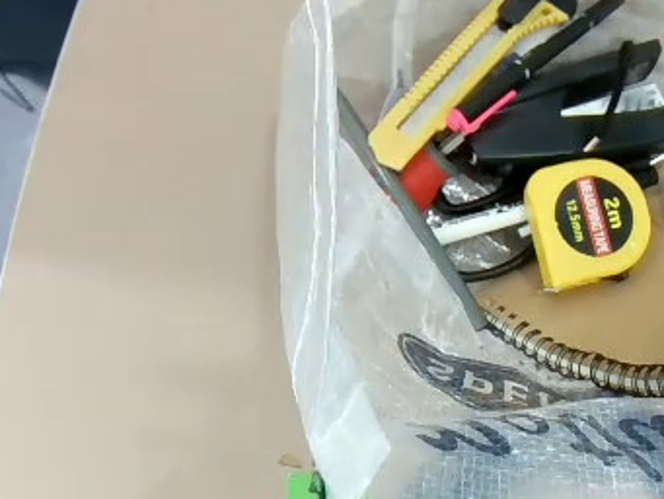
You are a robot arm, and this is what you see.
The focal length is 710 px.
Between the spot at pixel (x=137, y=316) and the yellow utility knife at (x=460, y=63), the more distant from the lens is the spot at pixel (x=137, y=316).
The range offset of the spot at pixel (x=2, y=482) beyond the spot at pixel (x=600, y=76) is 5.1 centimetres.
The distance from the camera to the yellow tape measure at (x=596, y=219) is 31.7 centimetres.
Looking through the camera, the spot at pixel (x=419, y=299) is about 30.5 centimetres away.
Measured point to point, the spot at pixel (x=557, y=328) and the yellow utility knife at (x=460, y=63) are 13.2 centimetres apart.
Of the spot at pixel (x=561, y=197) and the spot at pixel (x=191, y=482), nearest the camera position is the spot at pixel (x=561, y=197).
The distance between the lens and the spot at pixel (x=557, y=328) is 30.4 centimetres.
